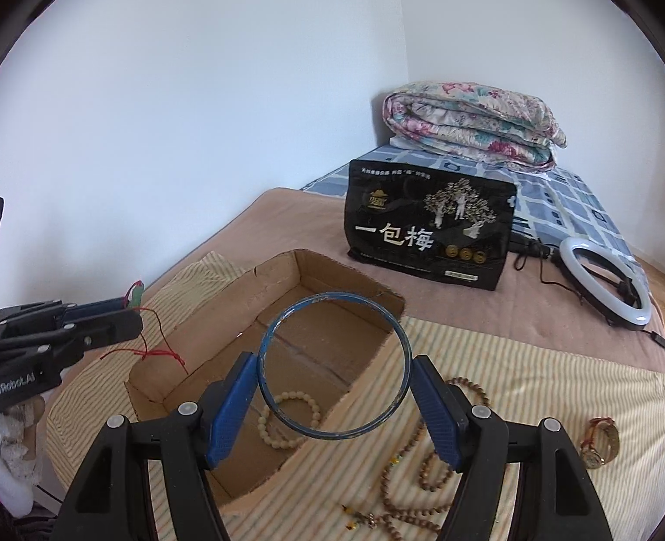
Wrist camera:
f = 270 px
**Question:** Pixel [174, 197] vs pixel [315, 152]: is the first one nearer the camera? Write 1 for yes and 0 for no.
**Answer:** 1

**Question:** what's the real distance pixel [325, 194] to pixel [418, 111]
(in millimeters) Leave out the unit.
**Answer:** 591

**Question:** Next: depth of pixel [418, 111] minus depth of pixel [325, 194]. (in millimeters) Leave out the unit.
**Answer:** 207

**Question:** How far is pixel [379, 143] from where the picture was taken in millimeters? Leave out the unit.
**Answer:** 1084

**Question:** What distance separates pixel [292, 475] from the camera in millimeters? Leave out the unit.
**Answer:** 180

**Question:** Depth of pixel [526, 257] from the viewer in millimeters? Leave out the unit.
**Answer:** 385

